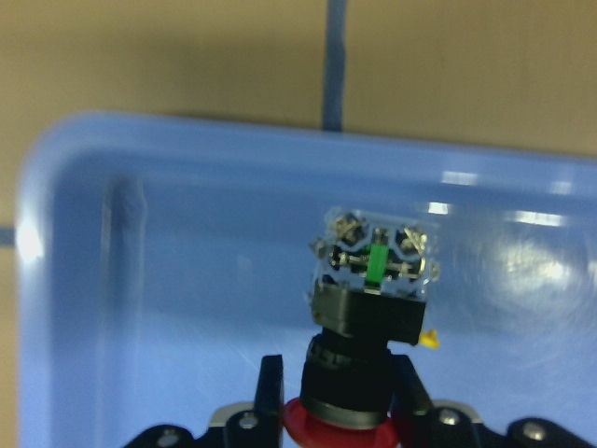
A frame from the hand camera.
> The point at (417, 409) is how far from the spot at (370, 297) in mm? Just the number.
32
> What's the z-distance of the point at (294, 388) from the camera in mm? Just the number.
229
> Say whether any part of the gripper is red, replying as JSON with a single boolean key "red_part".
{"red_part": true}
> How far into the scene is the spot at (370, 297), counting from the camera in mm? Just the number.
127
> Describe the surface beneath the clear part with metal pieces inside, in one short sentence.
It is over the smooth, shiny inside of a blue tray.
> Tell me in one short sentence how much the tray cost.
The photo doesn't show what the tray cost, so I can't tell.
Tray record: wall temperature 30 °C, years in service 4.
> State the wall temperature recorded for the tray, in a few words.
30 °C
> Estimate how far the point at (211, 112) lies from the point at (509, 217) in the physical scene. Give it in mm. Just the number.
161
